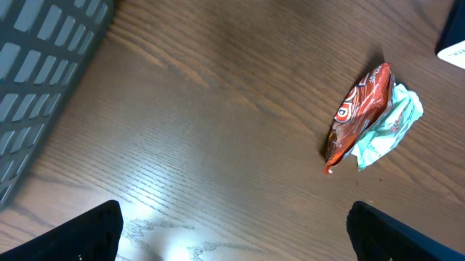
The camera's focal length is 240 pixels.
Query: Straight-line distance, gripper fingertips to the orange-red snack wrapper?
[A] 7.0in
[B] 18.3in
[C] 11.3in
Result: [C]
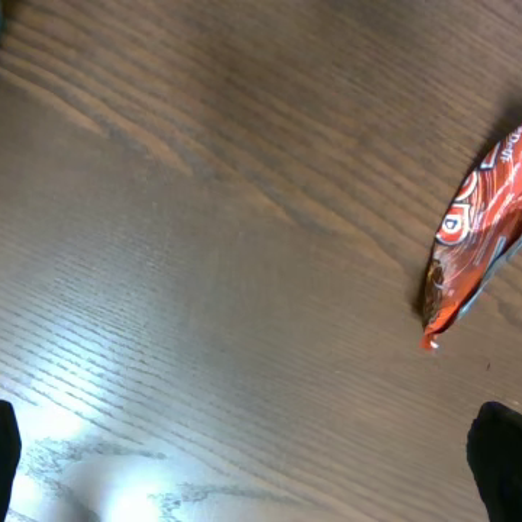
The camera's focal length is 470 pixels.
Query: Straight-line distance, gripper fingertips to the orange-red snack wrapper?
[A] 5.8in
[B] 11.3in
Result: [B]
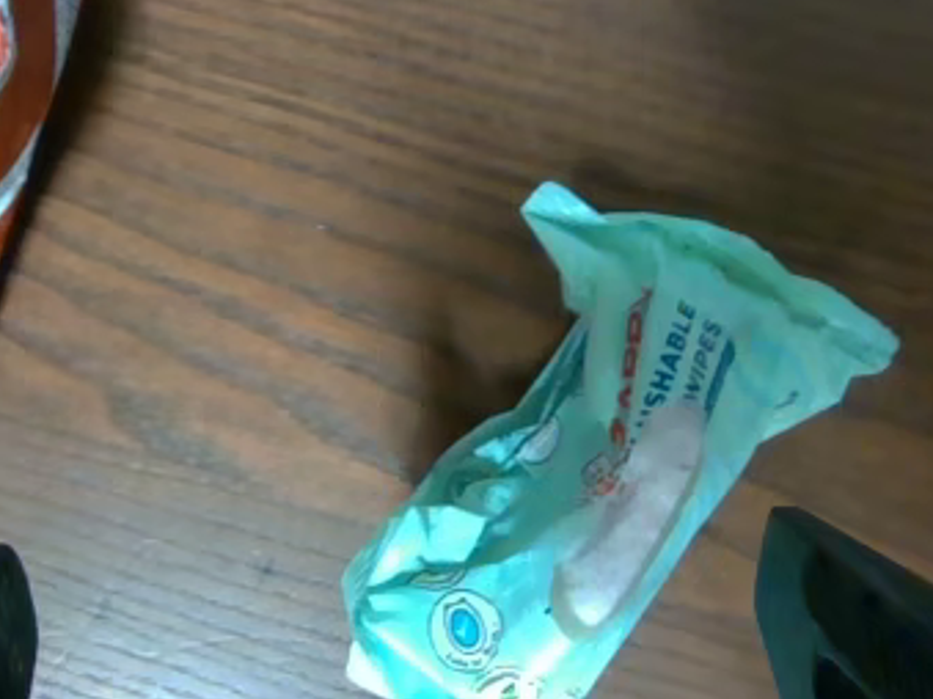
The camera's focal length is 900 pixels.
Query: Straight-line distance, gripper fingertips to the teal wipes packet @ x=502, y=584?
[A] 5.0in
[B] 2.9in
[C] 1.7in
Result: [B]
